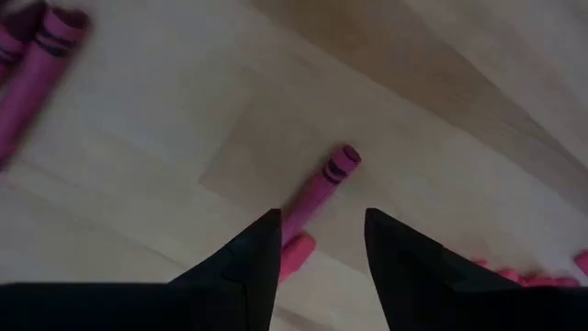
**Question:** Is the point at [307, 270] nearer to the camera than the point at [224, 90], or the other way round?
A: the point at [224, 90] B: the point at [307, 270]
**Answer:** A

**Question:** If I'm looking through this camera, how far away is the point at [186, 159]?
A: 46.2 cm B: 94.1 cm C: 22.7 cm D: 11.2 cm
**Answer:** D

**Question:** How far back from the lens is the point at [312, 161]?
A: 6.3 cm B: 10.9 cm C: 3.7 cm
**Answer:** B

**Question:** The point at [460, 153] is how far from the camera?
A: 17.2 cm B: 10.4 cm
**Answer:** B

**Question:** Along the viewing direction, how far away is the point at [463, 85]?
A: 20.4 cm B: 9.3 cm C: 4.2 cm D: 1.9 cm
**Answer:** B

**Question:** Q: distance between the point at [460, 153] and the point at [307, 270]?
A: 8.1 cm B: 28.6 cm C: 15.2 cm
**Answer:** A

